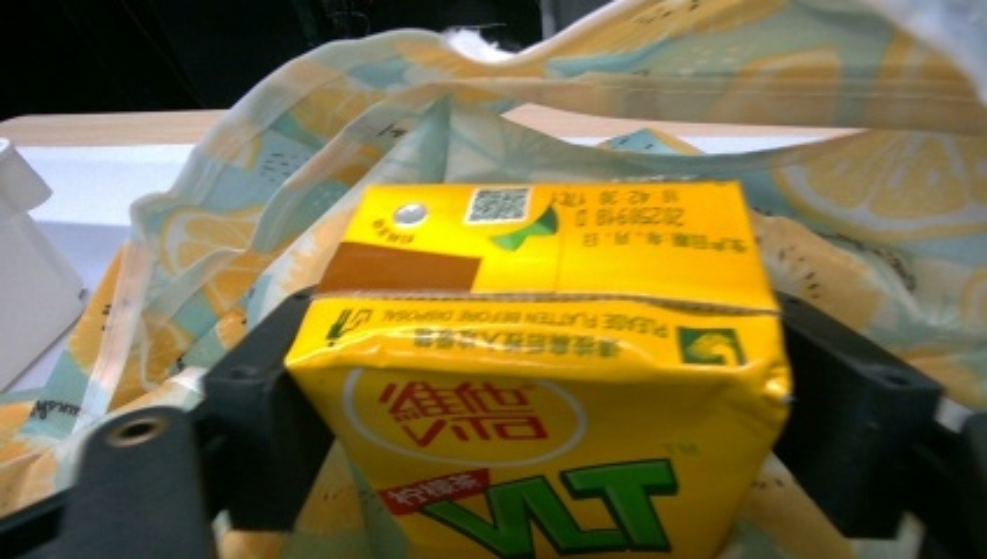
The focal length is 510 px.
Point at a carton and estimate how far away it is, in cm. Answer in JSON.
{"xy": [548, 350], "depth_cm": 5.7}
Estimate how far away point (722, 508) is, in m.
0.071
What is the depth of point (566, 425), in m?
0.063
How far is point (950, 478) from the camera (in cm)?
5.7
